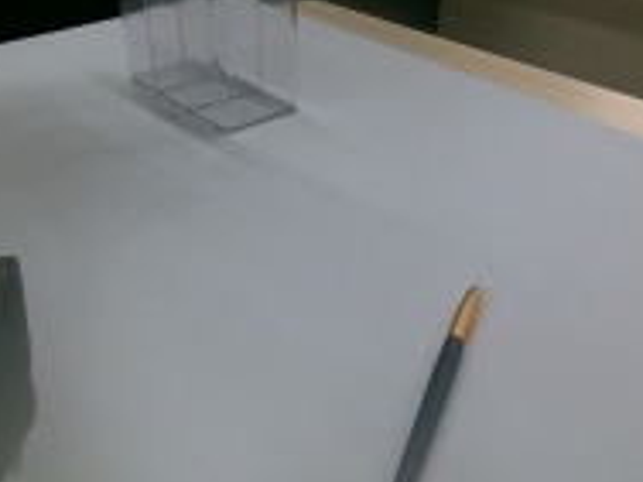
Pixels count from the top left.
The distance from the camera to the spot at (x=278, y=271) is three hundred twenty-eight millimetres.
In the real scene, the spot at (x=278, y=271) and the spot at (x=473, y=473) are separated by one hundred thirty millimetres, point to point.
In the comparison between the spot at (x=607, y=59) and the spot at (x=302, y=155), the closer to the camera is the spot at (x=302, y=155).
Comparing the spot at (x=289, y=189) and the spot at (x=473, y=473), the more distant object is the spot at (x=289, y=189).
